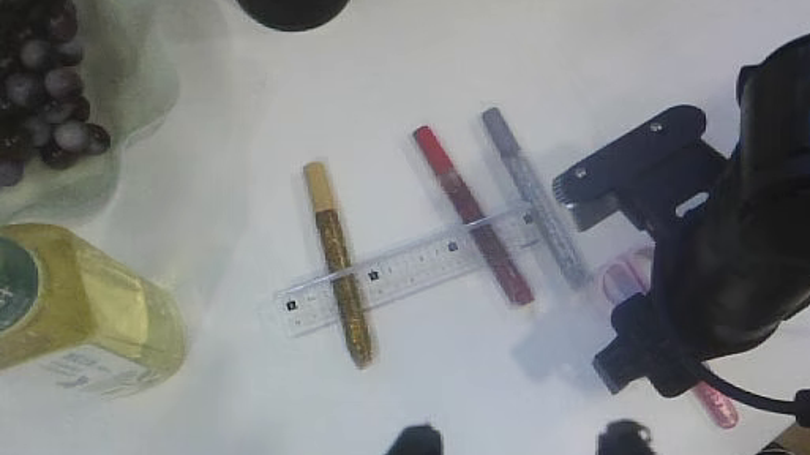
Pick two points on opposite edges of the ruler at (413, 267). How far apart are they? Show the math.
Real size ≈ 16.5 cm
Endpoints: (280, 316), (537, 222)
Size in the image = √((537 − 280)² + (316 − 222)²) = 274 px
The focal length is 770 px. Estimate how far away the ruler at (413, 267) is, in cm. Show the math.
Distance = focal length × real size ÷ size in the image = 770 × 16.5 ÷ 274 = 46.4 cm
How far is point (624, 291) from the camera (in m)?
0.481
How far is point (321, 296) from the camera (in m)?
0.462
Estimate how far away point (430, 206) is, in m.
0.486
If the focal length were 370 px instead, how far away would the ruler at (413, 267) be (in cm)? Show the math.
Distance = focal length × real size ÷ size in the image = 370 × 16.5 ÷ 274 = 22.3 cm
